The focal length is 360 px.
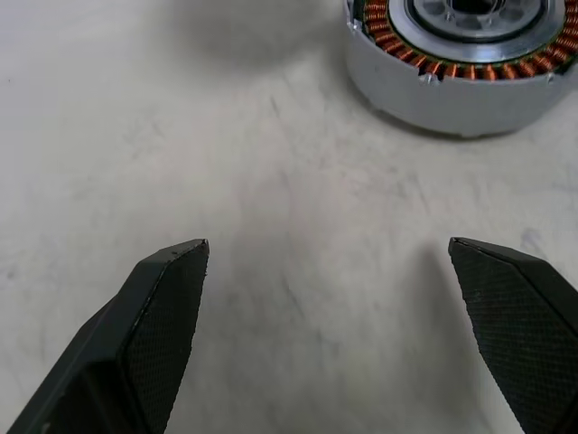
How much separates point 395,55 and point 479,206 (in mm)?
48

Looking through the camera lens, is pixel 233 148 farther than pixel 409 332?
Yes

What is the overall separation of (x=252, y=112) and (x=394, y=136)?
4.8cm

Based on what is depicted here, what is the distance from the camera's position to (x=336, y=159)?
11.2 centimetres

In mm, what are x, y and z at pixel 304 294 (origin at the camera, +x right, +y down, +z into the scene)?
(4, 20, 94)

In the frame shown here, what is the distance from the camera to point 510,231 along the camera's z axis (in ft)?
0.295

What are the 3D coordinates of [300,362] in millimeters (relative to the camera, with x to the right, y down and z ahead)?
(3, 35, 86)

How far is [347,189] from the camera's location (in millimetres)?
107

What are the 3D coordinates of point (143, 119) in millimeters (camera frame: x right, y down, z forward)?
(-52, -36, 127)

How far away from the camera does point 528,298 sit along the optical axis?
65mm

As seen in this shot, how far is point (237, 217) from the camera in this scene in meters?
0.106

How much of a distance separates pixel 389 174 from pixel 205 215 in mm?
57

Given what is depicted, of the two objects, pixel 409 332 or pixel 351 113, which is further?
pixel 351 113

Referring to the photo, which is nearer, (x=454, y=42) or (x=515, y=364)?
(x=515, y=364)

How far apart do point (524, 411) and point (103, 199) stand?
0.407ft

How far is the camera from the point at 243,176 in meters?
0.112

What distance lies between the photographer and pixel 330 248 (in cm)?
10.0

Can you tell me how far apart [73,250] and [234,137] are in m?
0.061

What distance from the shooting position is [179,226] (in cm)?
10.6

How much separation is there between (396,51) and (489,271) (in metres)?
0.064

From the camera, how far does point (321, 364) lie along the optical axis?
0.283 ft
